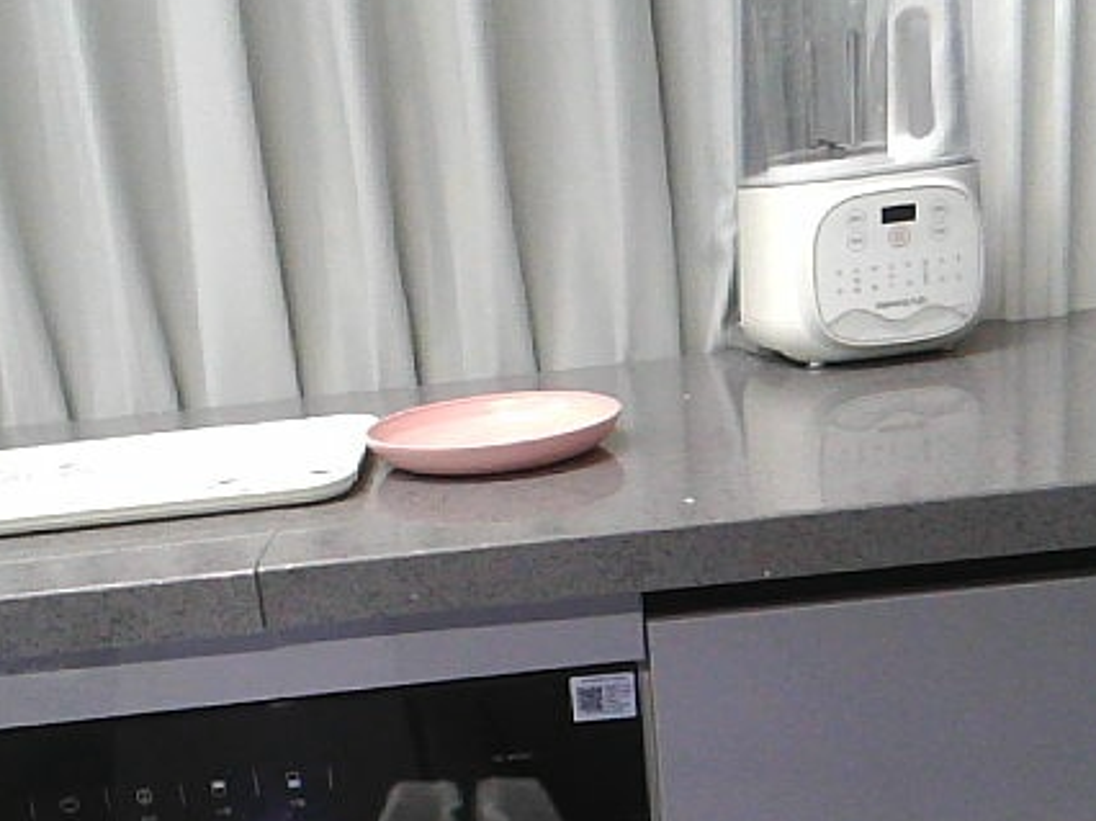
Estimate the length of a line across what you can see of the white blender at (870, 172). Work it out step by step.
True size ≈ 22.2 cm
Endpoints: (742, 172), (976, 172)
Size in pixels = 976 − 742 = 234 px
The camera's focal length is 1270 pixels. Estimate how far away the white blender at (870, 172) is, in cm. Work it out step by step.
Distance from the camera = focal length × true size / size in pixels = 1270 × 22.2 / 234 = 120.5 cm
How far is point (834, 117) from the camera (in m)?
1.231
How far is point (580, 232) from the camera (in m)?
1.340
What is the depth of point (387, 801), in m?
0.817
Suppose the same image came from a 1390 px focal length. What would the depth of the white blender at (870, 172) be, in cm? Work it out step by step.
Distance from the camera = focal length × true size / size in pixels = 1390 × 22.2 / 234 = 131.9 cm
